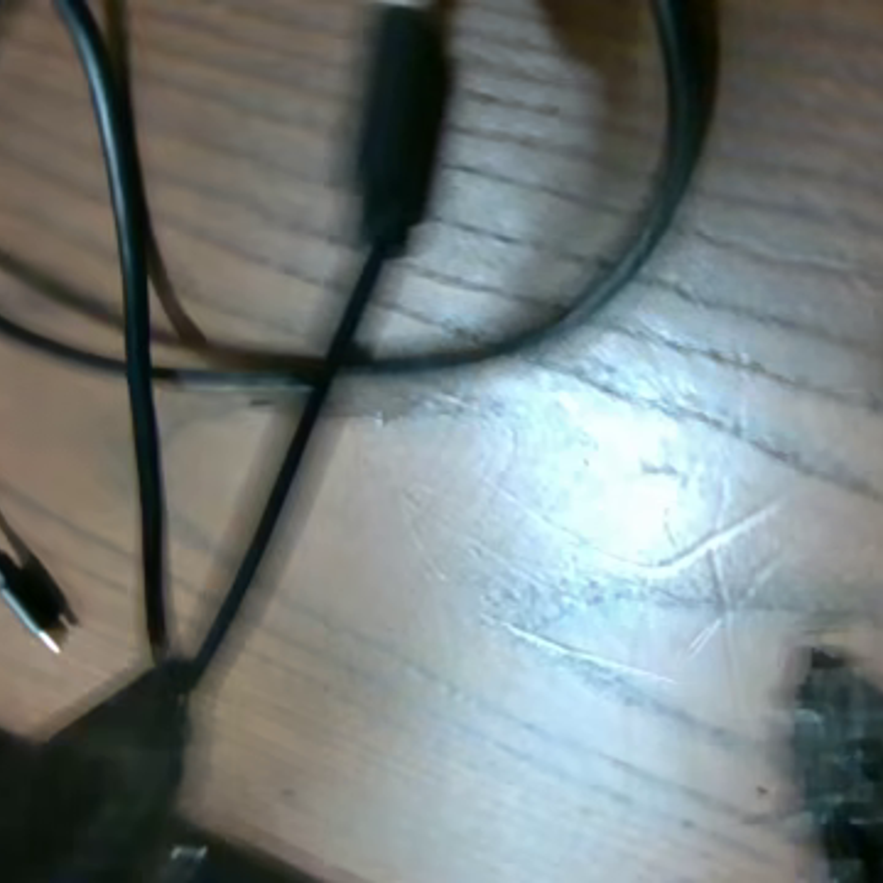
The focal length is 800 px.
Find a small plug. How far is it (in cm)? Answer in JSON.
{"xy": [30, 592], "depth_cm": 22.9}
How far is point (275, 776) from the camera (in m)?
0.232
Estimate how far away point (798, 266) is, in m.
0.106
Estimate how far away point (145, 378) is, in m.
0.164
